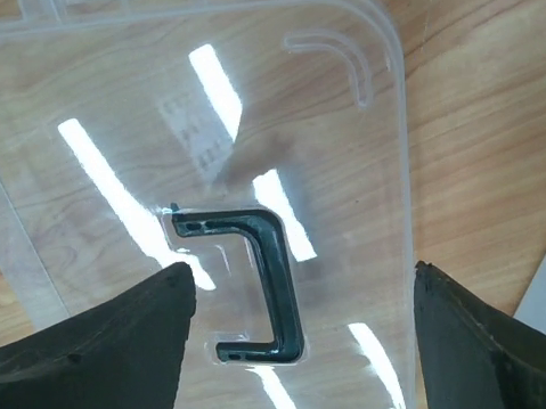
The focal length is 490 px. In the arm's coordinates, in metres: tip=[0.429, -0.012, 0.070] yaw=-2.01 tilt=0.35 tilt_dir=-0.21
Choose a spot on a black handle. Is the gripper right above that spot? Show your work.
Black handle: at (257, 223)
Where the gripper would land: (315, 191)
Offset right in the picture: about -0.023 m
Offset up in the picture: about -0.012 m
Picture right, in the arm's axes = (cos(yaw), sin(yaw)) = (cos(-2.01), sin(-2.01)) = (-0.425, -0.905)
Picture up, in the arm's axes = (-sin(yaw), cos(yaw)) = (0.905, -0.425)
Move = offset right * picture right + offset up * picture up = -0.023 * (-0.425, -0.905) + (-0.012) * (0.905, -0.425) = (-0.001, 0.026) m
Target = tip + move = (0.429, -0.012) + (-0.001, 0.026) = (0.428, 0.014) m
Length of the move = sqrt((-0.001)^2 + 0.026^2) = 0.026 m
Lined up (within 0.02 m)? 0.026 >= 0.02, so no
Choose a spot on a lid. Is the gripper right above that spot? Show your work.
Lid: at (163, 121)
Where the gripper would land: (315, 191)
Offset right in the picture: about -0.057 m
Offset up in the picture: about 0.028 m
Picture right, in the arm's axes = (cos(yaw), sin(yaw)) = (cos(-2.01), sin(-2.01)) = (-0.425, -0.905)
Picture up, in the arm's axes = (-sin(yaw), cos(yaw)) = (0.905, -0.425)
Move = offset right * picture right + offset up * picture up = -0.057 * (-0.425, -0.905) + 0.028 * (0.905, -0.425) = (0.050, 0.040) m
Target = tip + move = (0.429, -0.012) + (0.050, 0.040) = (0.479, 0.028) m
Length of the move = sqrt(0.050^2 + 0.040^2) = 0.064 m
Lined up (within 0.02 m)? 0.064 >= 0.02, so no
